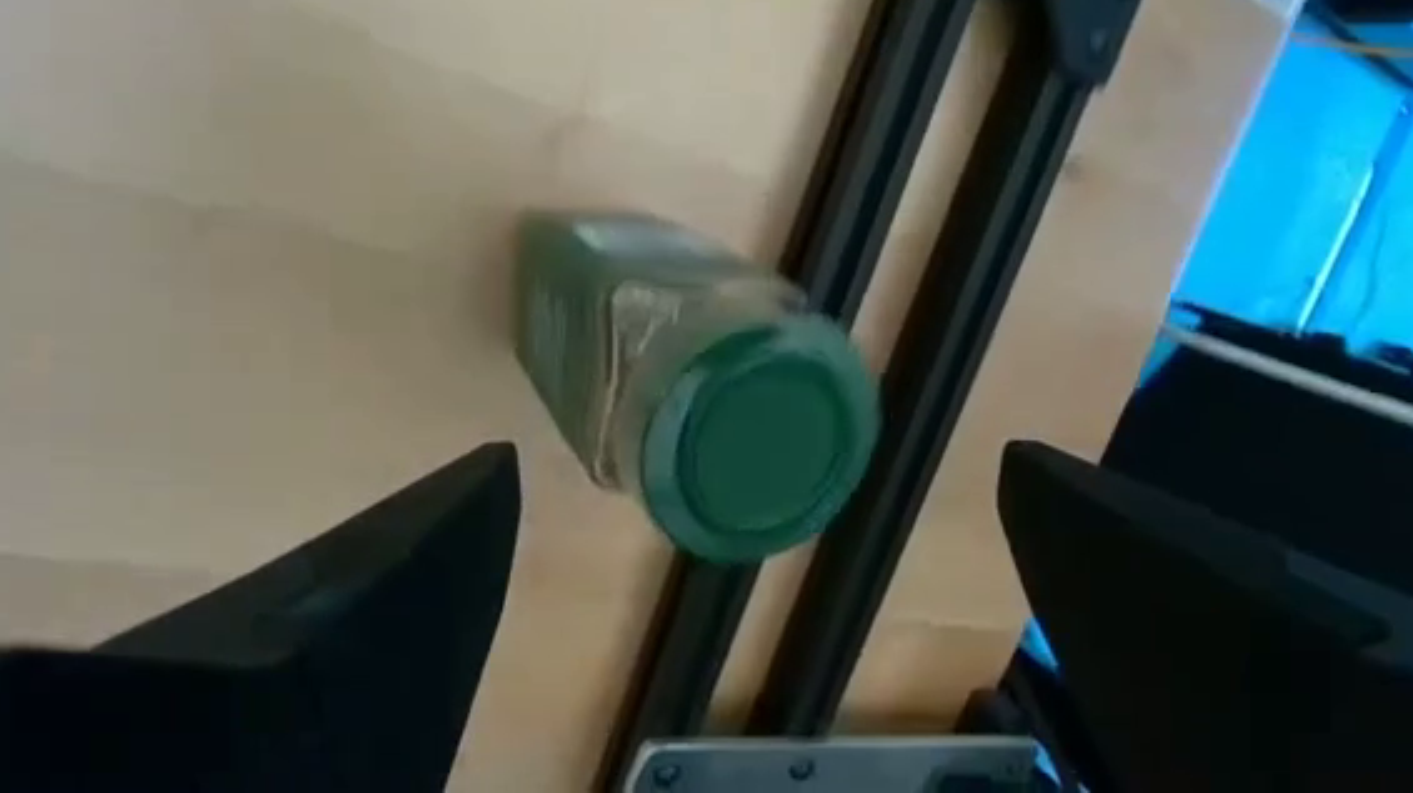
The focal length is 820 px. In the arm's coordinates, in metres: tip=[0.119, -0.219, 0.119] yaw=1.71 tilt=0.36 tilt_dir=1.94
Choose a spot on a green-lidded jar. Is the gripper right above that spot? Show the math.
Green-lidded jar: pixel (703, 383)
Where the gripper would land: (698, 411)
Gap right in the picture ≈ 0.002 m
Gap up in the picture ≈ 0.004 m
Picture right, in the arm's axes = (cos(yaw), sin(yaw)) = (cos(1.71), sin(1.71)) = (-0.139, 0.990)
Picture up, in the arm's axes = (-sin(yaw), cos(yaw)) = (-0.990, -0.139)
Move = gap right × picture right + gap up × picture up = 0.002 × (-0.139, 0.990) + 0.004 × (-0.990, -0.139) = (-0.004, 0.001) m
Target = tip + move = (0.119, -0.219) + (-0.004, 0.001) = (0.115, -0.218) m
Length of the move = √((-0.004)² + 0.001²) = 0.004 m
Lined up (within 0.02 m)? 0.004 < 0.02, so yes
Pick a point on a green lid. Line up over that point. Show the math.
Green lid: pixel (766, 416)
Where the gripper would land: (698, 411)
Gap right in the picture ≈ 0.012 m
Gap up in the picture ≈ -0.003 m
Picture right, in the arm's axes = (cos(yaw), sin(yaw)) = (cos(1.71), sin(1.71)) = (-0.139, 0.990)
Picture up, in the arm's axes = (-sin(yaw), cos(yaw)) = (-0.990, -0.139)
Move = gap right × picture right + gap up × picture up = 0.012 × (-0.139, 0.990) + (-0.003) × (-0.990, -0.139) = (0.001, 0.012) m
Target = tip + move = (0.119, -0.219) + (0.001, 0.012) = (0.120, -0.207) m
Length of the move = √(0.001² + 0.012²) = 0.012 m
Lined up to begin with (within 0.02 m)? 0.012 < 0.02, so yes
